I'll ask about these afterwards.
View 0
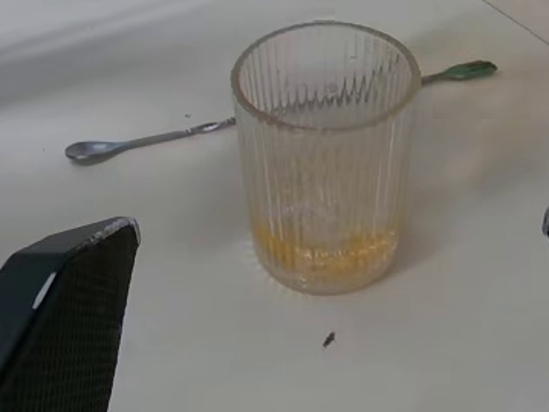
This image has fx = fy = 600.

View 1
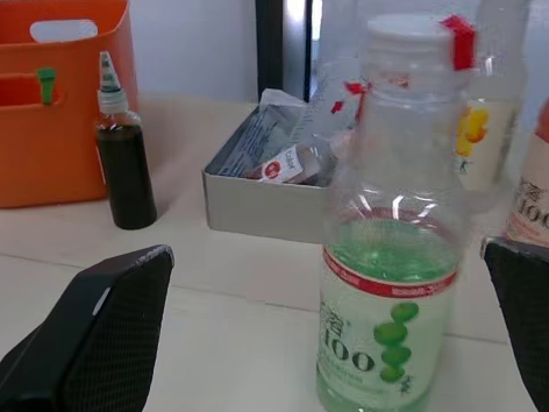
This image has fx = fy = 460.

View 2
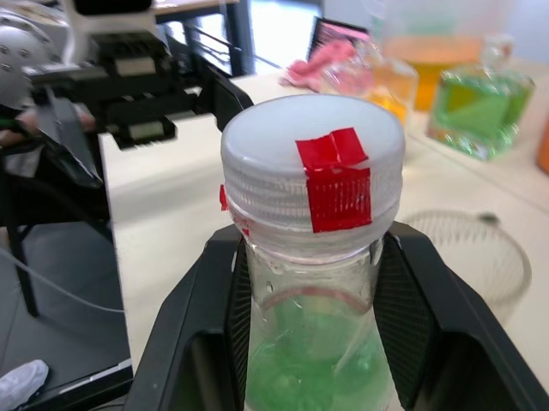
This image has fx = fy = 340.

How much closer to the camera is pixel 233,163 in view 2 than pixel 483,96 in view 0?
28.3 cm.
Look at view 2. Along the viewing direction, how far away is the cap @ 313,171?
Approx. 5.7 cm.
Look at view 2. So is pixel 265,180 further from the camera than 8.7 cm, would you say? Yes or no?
No.
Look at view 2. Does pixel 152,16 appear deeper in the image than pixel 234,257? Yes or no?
Yes.
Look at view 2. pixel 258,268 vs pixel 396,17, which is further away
Pixel 396,17.
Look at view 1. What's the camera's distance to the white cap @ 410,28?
Approx. 15.2 cm.
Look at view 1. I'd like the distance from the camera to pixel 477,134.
Approx. 37.8 cm.
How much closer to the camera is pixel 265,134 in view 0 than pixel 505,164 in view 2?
19.8 cm.
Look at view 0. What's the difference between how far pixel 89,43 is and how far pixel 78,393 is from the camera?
Approx. 32.6 cm.
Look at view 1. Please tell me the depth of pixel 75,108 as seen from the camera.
Approx. 38.8 cm.
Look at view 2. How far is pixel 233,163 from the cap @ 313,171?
Approx. 1.6 cm.
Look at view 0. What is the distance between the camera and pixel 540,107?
Approx. 33.9 cm.
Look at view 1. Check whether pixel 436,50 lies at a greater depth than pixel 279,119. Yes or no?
No.
